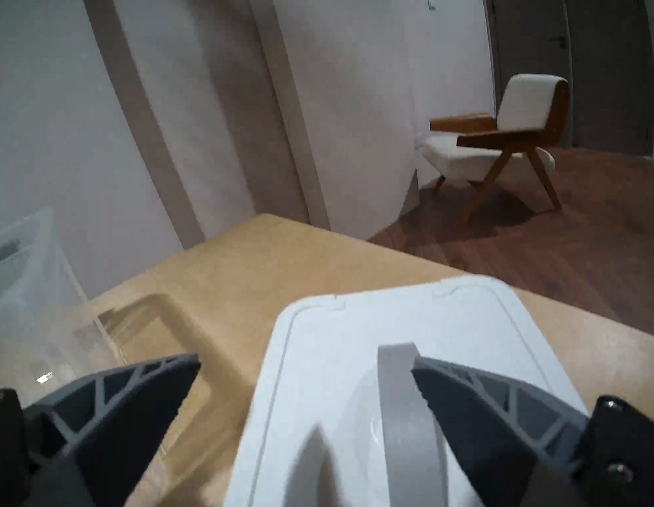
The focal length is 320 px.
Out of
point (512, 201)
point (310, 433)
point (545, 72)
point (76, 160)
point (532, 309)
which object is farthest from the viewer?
point (545, 72)

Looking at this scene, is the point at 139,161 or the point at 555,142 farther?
the point at 555,142

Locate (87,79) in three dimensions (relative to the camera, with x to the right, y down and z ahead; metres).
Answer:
(-0.840, -0.628, 0.977)

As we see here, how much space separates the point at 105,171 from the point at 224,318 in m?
1.106

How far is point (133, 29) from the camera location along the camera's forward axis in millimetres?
1186

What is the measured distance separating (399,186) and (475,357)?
83.55 inches

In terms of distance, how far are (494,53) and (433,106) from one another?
4.421 feet

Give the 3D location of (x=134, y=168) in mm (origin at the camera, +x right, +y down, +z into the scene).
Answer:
(-734, -335, 1151)

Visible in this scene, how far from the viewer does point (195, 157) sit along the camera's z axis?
1.494 meters

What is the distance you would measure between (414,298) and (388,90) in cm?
201.0

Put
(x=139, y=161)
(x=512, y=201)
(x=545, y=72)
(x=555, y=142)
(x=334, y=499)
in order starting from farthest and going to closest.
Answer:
(x=545, y=72) → (x=512, y=201) → (x=555, y=142) → (x=139, y=161) → (x=334, y=499)

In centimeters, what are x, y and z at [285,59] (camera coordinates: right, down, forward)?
(-19.2, -94.5, 150.8)

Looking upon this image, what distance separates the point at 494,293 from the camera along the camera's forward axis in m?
0.265

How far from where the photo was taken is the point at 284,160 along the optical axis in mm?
1816

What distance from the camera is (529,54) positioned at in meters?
2.976

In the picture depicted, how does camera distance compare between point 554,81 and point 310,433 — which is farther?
point 554,81

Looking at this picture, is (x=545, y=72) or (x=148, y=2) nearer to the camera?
(x=148, y=2)

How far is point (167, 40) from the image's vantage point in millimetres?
1292

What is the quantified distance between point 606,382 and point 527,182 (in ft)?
8.611

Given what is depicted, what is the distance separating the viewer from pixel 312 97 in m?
1.616

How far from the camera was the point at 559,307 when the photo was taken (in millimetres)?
243

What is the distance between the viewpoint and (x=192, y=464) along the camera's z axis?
0.190 metres

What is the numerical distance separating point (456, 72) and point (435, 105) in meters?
0.499
